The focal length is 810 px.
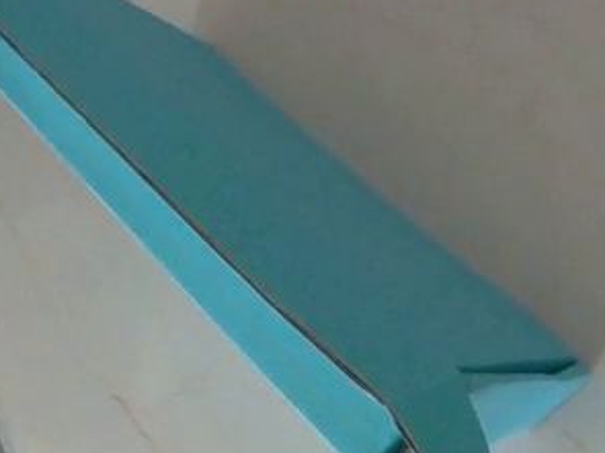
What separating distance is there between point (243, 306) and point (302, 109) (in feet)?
0.552

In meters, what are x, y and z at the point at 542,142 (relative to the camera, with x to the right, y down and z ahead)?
(0.080, -0.028, 0.269)

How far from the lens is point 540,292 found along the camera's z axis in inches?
10.35

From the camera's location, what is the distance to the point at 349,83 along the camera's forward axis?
0.308 m

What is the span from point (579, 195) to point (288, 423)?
13.5cm

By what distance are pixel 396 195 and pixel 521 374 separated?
0.360 ft

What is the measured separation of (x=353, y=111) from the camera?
1.002ft

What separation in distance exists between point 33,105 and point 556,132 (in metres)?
0.164

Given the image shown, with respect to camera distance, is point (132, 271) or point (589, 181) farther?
point (132, 271)

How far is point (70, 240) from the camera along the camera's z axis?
0.372 m

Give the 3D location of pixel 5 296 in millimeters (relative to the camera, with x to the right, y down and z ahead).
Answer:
(-144, 34, 390)

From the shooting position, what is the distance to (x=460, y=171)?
0.924 ft

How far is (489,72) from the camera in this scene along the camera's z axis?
28.1cm

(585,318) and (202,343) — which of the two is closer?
(585,318)

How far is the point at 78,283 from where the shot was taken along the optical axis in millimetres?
366

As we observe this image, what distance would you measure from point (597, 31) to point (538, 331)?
100 mm

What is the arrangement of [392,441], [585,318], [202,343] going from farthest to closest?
[202,343] > [585,318] > [392,441]

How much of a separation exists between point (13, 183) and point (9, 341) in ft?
0.251

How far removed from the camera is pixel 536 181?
0.879 ft

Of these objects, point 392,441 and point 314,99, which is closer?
point 392,441

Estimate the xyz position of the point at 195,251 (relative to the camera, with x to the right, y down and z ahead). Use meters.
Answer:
(-0.022, 0.005, 0.165)

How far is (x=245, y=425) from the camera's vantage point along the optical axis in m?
0.314

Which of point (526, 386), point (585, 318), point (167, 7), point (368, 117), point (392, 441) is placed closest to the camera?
point (392, 441)
